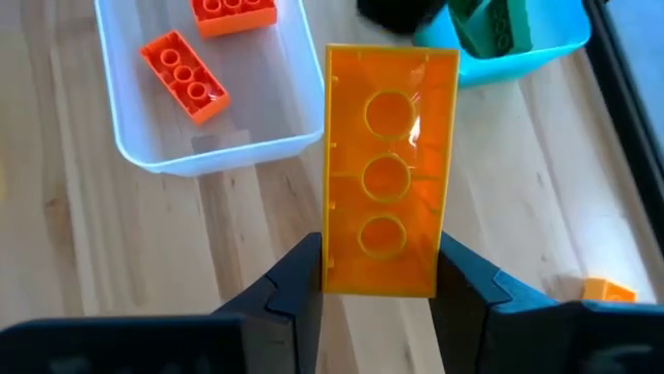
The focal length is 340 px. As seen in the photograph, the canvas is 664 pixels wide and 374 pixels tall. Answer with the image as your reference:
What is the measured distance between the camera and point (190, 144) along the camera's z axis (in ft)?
0.845

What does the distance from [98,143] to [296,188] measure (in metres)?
0.150

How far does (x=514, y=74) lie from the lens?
31.1cm

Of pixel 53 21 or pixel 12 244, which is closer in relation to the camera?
pixel 12 244

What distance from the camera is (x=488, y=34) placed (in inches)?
12.67

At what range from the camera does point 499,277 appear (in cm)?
7.2

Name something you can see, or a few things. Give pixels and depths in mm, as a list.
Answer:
- orange-yellow block (391, 170): 101 mm
- green block (498, 25): 316 mm

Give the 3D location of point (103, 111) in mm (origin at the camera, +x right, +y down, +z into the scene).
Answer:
(-177, -58, 251)

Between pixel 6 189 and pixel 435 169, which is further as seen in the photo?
pixel 6 189

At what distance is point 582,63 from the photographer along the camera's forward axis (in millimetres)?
354

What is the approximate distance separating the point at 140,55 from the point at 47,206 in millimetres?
129

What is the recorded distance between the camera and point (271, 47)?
0.934ft

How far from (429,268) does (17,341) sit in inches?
3.04

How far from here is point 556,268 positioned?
0.303 m

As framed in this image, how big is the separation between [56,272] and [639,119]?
0.531m

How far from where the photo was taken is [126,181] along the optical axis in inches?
9.66

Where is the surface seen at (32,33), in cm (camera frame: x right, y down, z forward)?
(-23.0, -11.7, 25.1)

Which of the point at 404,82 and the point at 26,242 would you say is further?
the point at 26,242
